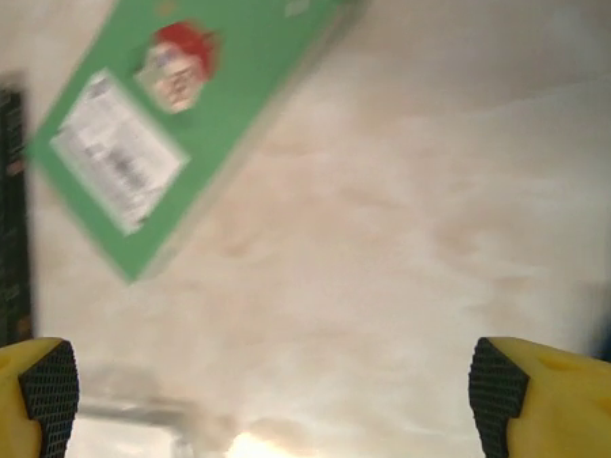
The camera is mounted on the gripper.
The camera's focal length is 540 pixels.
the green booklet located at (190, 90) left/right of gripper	Left
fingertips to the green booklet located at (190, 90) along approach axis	14cm
